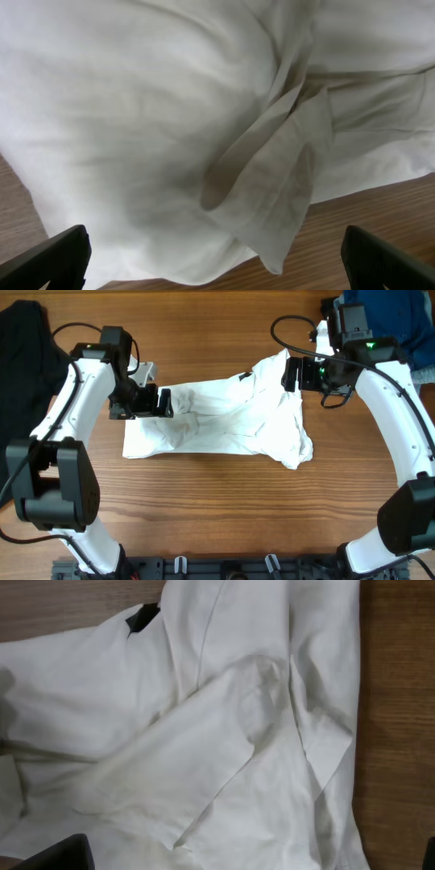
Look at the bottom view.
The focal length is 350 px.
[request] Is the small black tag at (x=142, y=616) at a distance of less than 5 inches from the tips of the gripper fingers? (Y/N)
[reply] N
